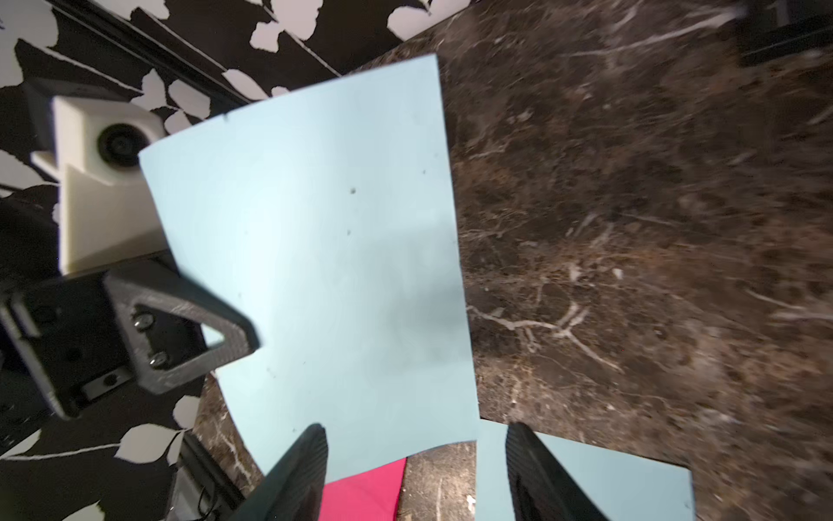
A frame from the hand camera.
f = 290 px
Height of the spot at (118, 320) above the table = 25 centimetres
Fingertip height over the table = 19 centimetres
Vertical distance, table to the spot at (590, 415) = 0 centimetres
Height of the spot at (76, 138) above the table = 28 centimetres
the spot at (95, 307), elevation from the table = 26 centimetres
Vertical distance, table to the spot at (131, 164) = 26 centimetres
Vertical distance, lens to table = 28 centimetres
